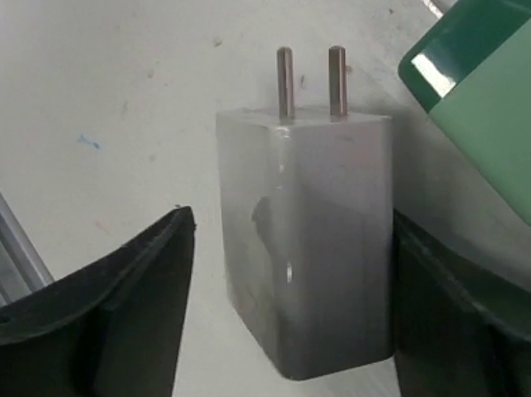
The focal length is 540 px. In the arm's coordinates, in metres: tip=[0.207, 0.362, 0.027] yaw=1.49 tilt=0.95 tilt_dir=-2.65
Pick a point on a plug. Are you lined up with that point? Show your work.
Plug: at (304, 175)
Spot straight below the gripper: (285, 221)
Gap right in the picture ≈ 0.023 m
Gap up in the picture ≈ 0.018 m
Picture right, in the arm's axes = (cos(yaw), sin(yaw)) = (cos(1.49), sin(1.49)) = (0.081, 0.997)
Picture up, in the arm's axes = (-sin(yaw), cos(yaw)) = (-0.997, 0.081)
Move = gap right × picture right + gap up × picture up = 0.023 × (0.081, 0.997) + 0.018 × (-0.997, 0.081) = (-0.016, 0.024) m
Goal = tip + move = (0.207, 0.362) + (-0.016, 0.024) = (0.191, 0.386) m
Length of the move = √((-0.016)² + 0.024²) = 0.029 m
Lined up (within 0.02 m)? 0.029 ≥ 0.02, so no
